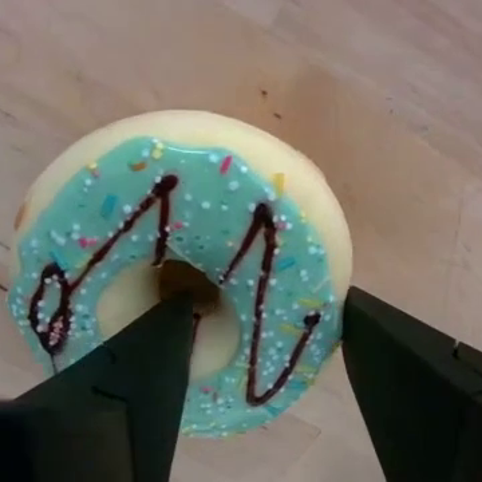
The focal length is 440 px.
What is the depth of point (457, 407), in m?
0.06
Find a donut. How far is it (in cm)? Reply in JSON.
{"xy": [180, 202], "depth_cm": 8.6}
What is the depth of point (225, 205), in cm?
8.6
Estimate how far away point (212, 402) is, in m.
0.10
